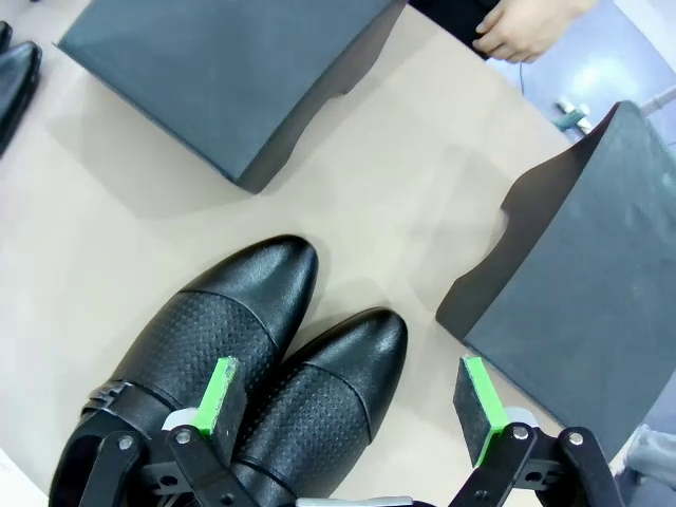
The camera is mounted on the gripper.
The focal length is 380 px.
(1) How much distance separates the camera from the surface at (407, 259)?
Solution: 0.298 m
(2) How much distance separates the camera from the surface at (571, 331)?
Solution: 0.237 m
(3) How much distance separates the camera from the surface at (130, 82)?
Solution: 0.216 m
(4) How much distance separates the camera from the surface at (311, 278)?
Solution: 0.255 m
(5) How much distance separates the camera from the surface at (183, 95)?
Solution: 0.218 m
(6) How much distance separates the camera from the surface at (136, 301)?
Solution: 0.257 m
